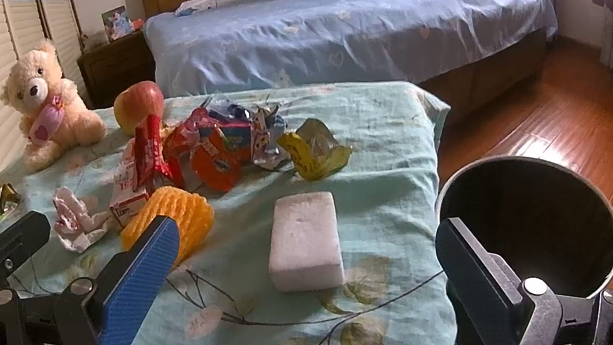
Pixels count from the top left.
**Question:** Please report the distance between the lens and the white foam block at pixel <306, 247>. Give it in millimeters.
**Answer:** 211 millimeters

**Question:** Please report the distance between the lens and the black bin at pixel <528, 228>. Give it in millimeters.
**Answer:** 307 millimeters

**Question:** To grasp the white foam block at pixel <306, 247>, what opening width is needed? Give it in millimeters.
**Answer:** 49 millimeters

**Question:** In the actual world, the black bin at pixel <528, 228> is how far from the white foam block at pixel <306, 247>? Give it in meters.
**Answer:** 0.290 meters

